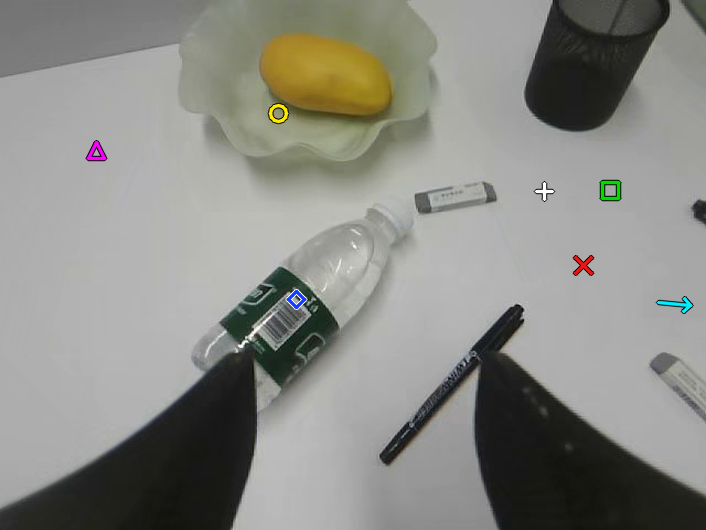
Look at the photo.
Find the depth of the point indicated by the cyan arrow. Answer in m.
0.375
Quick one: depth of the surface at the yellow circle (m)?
0.476
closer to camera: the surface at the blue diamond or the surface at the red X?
surface at the blue diamond
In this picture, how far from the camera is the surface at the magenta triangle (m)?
0.468
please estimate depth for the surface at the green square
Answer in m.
0.423
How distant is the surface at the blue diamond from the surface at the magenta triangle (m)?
0.257
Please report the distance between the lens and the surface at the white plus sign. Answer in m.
0.425
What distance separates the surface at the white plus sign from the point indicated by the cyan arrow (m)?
0.127
